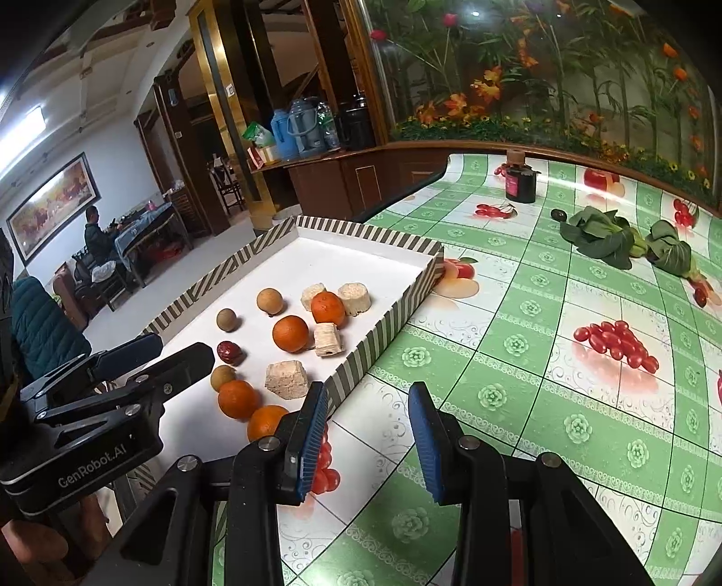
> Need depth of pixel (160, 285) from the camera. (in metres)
2.6
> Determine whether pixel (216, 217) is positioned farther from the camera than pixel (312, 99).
Yes
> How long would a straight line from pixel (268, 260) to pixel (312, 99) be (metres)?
1.5
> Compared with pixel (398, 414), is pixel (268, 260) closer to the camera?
No
